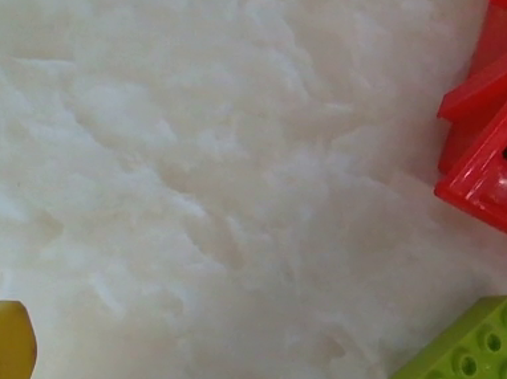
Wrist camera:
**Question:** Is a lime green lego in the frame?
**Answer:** yes

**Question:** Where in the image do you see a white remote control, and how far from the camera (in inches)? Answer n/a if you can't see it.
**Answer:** n/a

